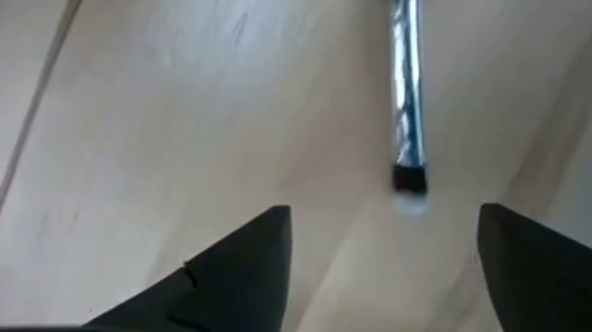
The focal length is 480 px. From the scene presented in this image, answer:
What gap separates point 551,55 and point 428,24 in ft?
0.108

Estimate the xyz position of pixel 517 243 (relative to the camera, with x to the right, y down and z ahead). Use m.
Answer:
(0.039, 0.014, 0.082)

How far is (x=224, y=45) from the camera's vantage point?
0.396 feet

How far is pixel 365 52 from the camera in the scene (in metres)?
0.119

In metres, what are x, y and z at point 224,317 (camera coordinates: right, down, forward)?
(-0.009, 0.020, 0.068)

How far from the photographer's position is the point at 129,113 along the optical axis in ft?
0.416

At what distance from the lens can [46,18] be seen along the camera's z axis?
12.2cm

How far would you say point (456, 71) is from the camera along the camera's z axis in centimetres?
11.8

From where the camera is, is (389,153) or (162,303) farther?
(389,153)

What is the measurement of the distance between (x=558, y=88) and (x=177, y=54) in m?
0.097

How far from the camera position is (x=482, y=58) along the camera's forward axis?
0.117 meters

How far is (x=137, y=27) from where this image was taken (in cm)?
12.1

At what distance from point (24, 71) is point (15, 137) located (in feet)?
0.056

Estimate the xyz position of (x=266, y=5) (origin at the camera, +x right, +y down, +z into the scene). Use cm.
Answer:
(-0.7, -3.9, 11.8)

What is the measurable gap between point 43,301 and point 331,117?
95mm

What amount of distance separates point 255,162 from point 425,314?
65mm

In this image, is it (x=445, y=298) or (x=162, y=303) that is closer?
(x=162, y=303)

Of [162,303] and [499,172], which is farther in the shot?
[499,172]

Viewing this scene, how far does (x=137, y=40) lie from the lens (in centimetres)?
12.2

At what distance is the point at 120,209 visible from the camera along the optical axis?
134 millimetres

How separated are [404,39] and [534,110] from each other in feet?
0.132
